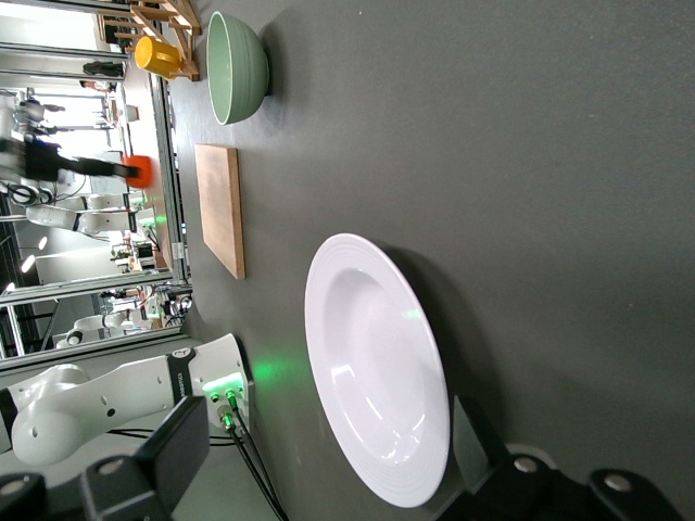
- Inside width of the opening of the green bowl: 13 cm
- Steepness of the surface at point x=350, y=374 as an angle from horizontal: 22°
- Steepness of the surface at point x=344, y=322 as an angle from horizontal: 27°
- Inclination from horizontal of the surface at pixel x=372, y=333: 3°
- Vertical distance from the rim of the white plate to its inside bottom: 3 cm
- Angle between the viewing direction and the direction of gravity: 63°
